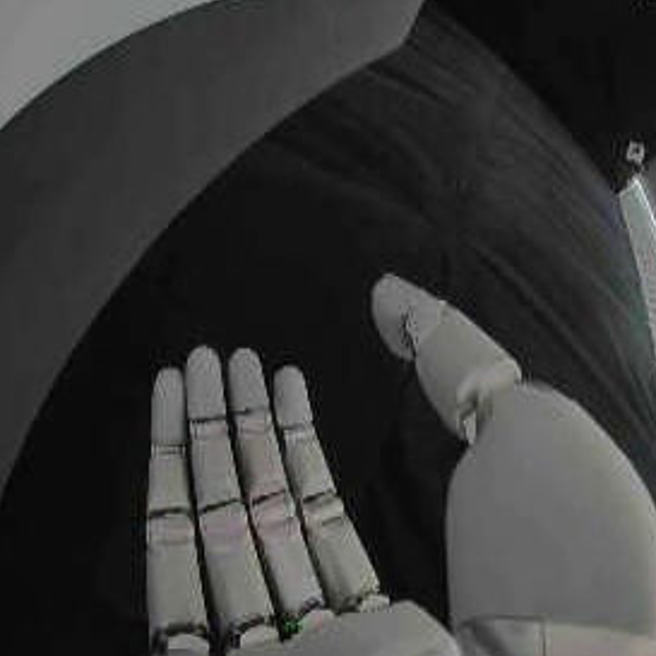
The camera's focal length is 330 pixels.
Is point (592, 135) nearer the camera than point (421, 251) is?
Nope
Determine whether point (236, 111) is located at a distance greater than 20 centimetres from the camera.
Yep
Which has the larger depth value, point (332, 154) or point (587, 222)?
Point (587, 222)
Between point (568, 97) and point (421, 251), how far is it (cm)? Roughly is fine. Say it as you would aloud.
Two hundred thirty-seven centimetres
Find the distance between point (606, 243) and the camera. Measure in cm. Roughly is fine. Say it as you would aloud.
One hundred thirty-three centimetres
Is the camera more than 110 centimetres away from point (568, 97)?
Yep
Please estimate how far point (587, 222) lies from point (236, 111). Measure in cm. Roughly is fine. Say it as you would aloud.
One hundred seventy-four centimetres
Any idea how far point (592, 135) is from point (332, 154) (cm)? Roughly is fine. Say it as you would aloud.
Two hundred sixty centimetres
